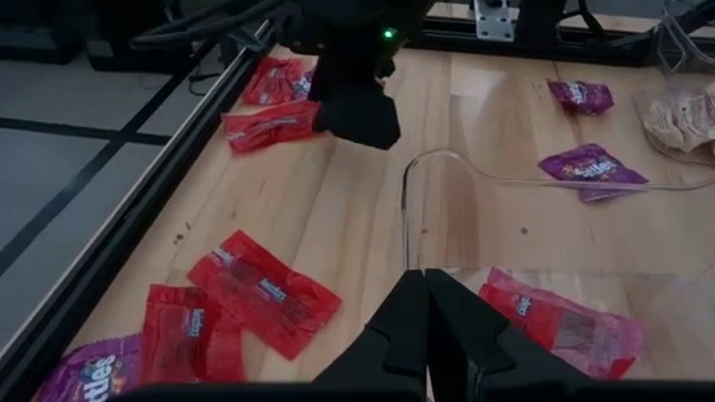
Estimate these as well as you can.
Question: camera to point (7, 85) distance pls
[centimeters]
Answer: approx. 217.5 cm

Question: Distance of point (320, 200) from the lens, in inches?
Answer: approx. 15.3 in

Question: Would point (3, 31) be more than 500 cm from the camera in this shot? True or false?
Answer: false

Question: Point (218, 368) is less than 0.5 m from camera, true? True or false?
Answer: true

